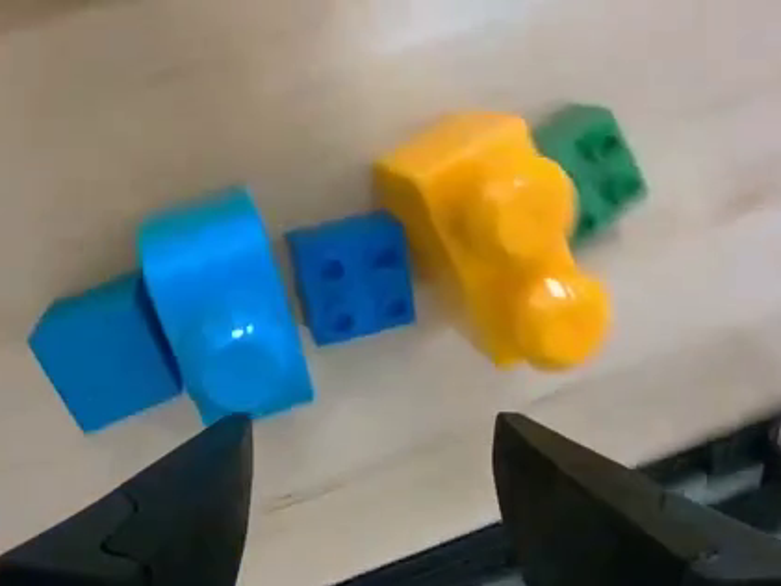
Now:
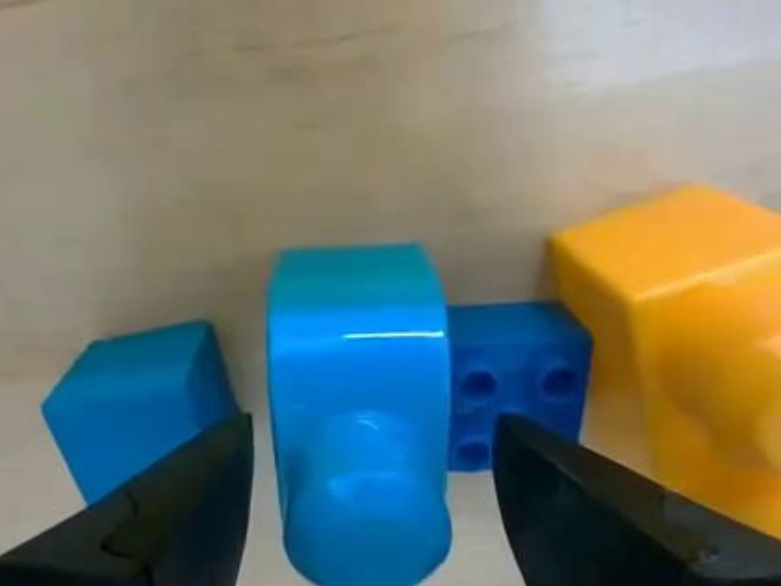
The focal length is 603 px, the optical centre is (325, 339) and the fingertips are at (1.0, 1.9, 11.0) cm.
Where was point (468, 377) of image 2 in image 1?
[325, 265]
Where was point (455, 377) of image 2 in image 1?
[301, 265]
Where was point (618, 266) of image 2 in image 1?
[411, 164]
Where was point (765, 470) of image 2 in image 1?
[512, 260]
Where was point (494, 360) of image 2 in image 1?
[341, 251]
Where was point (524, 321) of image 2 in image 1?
[361, 224]
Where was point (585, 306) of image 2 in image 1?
[401, 200]
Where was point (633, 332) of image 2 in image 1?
[427, 201]
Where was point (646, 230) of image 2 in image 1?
[431, 142]
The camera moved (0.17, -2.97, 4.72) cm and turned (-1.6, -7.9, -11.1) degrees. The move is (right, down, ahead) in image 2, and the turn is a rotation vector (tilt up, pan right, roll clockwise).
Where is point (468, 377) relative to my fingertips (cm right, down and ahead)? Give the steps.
In image 1: (325, 265)
Lens distortion: small
With the camera's turn undone = (325, 265) rotated by (1.6, 7.9, 11.1) degrees = (425, 257)
Shift in y = 257 - 377 = -120 px
Pixels from centre = 257 - 339 = -82 px
Depth = (focal length * move down - pixels from centre * move ahead) / shift = (603 * (-2.97) - (-82) * 4.72) / (-120) = (-1790.91 - (-387.04)) / (-120) = -1403.87 / (-120) = 11.7 cm
Right of the camera = (x - centre x) * depth / focal length = (468 - 325) * 11.7 / 603 = 2.8 cm
Down from the camera = (y - centre y) * depth / focal length = (377 - 339) * 11.7 / 603 = 0.7 cm
From the fingertips = (right, down, depth) - fingertips = (2.8, 0.7, 11.7) - (1.0, 1.9, 11.0) = (1.8, -1.2, 0.7) cm
Would closing now pinch that exact spot? maybe
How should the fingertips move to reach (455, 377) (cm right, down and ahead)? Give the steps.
In image 1: (301, 265)
Lens distortion: small
With the camera's turn undone = (301, 265) rotated by (1.6, 7.9, 11.1) degrees = (400, 252)
Shift in y = 252 - 377 = -125 px
Pixels from centre = 252 - 339 = -87 px
Depth = (focal length * move down - pixels from centre * move ahead) / shift = (603 * (-2.97) - (-87) * 4.72) / (-125) = (-1790.91 - (-410.64)) / (-125) = -1380.27 / (-125) = 11.0 cm
Right of the camera = (x - centre x) * depth / focal length = (455 - 325) * 11.0 / 603 = 2.4 cm
Down from the camera = (y - centre y) * depth / focal length = (377 - 339) * 11.0 / 603 = 0.7 cm
From the fingertips = (right, down, depth) - fingertips = (2.4, 0.7, 11.0) - (1.0, 1.9, 11.0) = (1.4, -1.2, 0.0) cm
Would closing now pinch that exact spot? maybe
